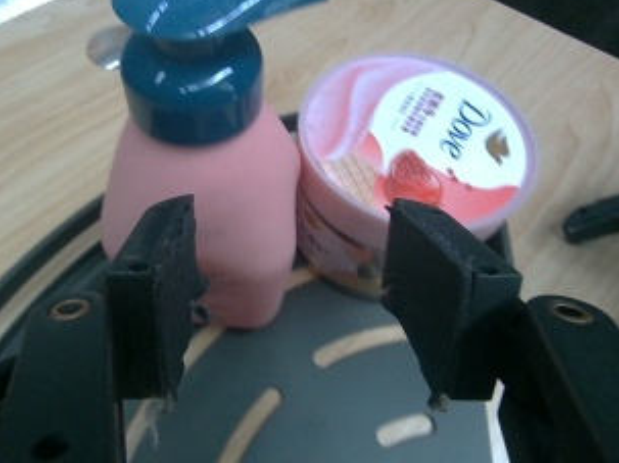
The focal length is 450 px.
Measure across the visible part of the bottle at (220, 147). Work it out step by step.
Physical size ≈ 6.0 cm
Endpoints: (119, 142), (297, 151)
Size in pixels = √((297 - 119)² + (151 - 142)²) = 178 px
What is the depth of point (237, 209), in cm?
13.5
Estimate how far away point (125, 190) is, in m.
0.132
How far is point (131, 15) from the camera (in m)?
0.102
